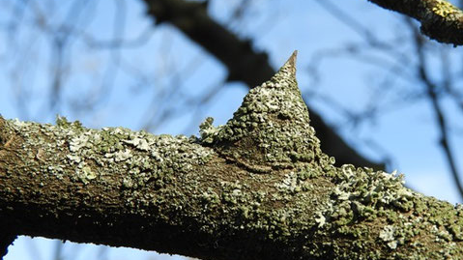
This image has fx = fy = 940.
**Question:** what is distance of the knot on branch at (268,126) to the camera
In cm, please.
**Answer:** 18cm

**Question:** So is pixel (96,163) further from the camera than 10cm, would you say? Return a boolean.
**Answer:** True

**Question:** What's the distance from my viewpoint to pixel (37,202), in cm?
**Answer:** 18cm

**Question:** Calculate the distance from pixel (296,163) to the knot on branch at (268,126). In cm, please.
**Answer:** 1cm

